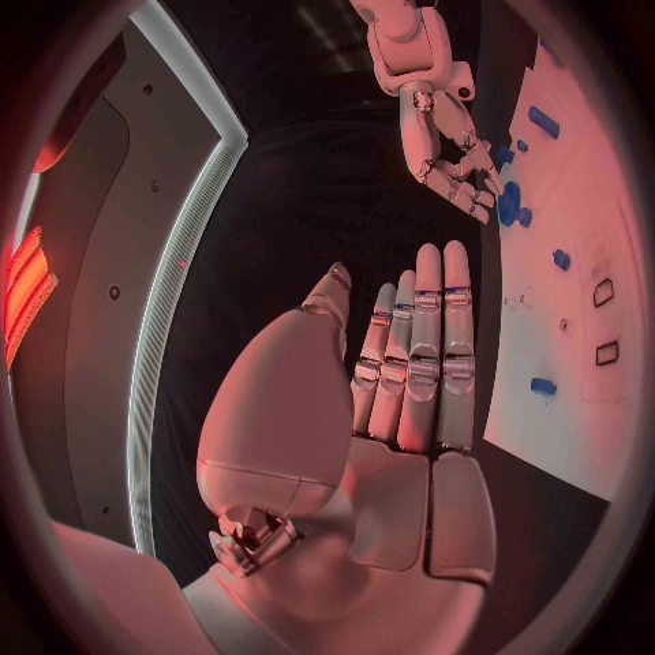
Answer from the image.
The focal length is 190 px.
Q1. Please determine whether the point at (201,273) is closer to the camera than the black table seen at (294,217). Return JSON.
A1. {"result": false}

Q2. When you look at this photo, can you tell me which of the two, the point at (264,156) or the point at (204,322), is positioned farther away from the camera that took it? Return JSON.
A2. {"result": "point at (264,156)"}

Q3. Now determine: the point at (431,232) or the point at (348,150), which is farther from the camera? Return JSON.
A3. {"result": "point at (348,150)"}

